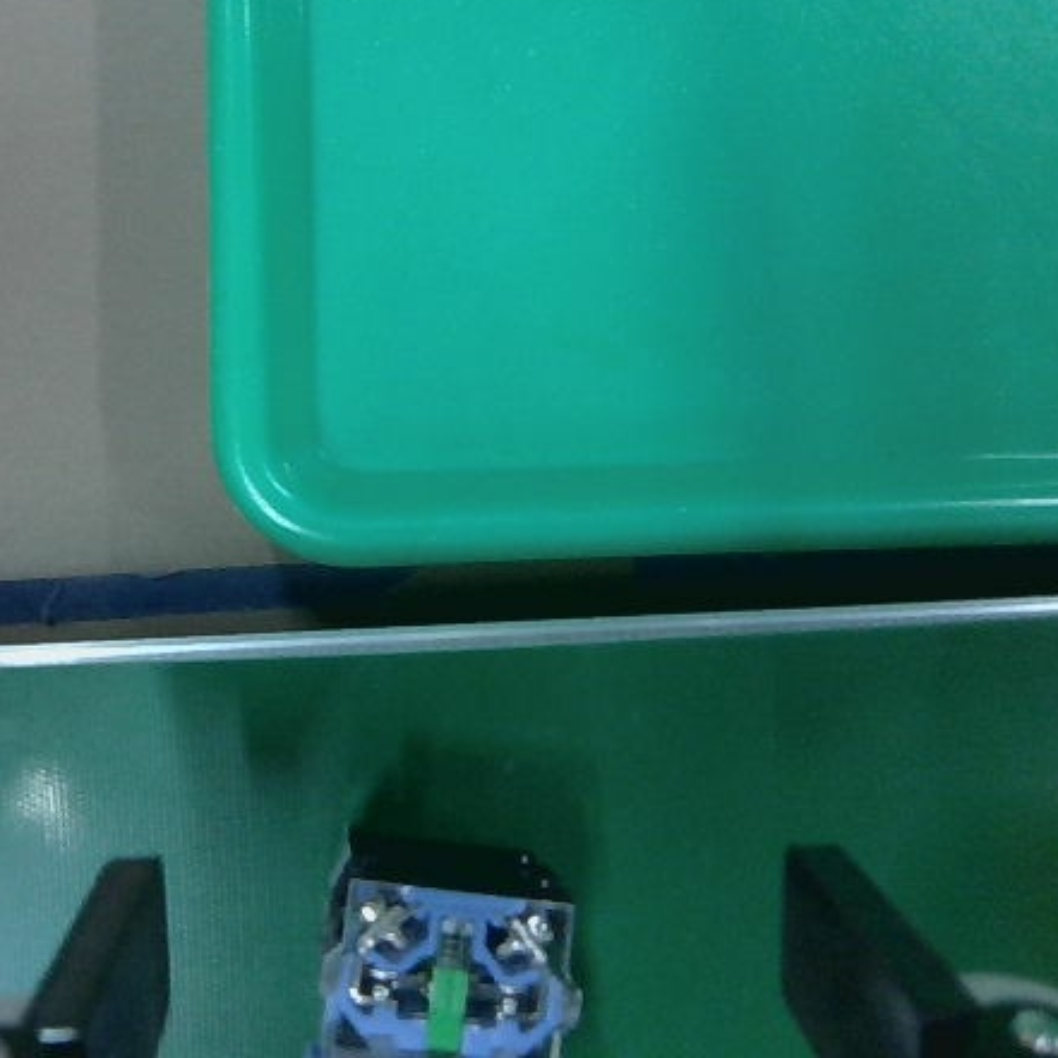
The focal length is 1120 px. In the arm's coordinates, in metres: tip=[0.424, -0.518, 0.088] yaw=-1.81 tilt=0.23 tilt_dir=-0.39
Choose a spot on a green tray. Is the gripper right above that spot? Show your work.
Green tray: pixel (658, 229)
Where the gripper would land: (455, 858)
Offset right in the picture ≈ 0.057 m
Offset up in the picture ≈ 0.126 m
Picture right, in the arm's axes = (cos(yaw), sin(yaw)) = (cos(-1.81), sin(-1.81)) = (-0.237, -0.972)
Picture up, in the arm's axes = (-sin(yaw), cos(yaw)) = (0.972, -0.237)
Move = offset right · picture right + offset up · picture up = 0.057 · (-0.237, -0.972) + 0.126 · (0.972, -0.237) = (0.109, -0.085) m
New position = tip + move = (0.424, -0.518) + (0.109, -0.085) = (0.533, -0.603) m
Distance to move = √(0.109² + (-0.085)²) = 0.138 m
Lined up (within 0.02 m)? 0.138 ≥ 0.02, so no
